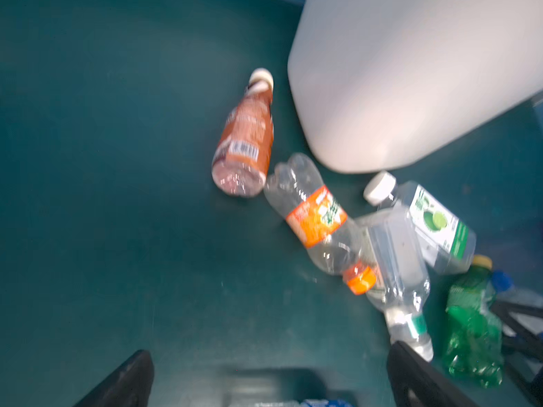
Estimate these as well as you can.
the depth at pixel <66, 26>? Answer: Estimated at 0.272 meters.
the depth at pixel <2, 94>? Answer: Estimated at 0.231 meters.
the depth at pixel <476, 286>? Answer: Estimated at 0.306 meters.
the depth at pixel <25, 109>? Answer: Estimated at 0.233 meters.
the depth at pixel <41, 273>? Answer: Estimated at 0.197 meters.
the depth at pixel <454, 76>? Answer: Estimated at 0.177 meters.
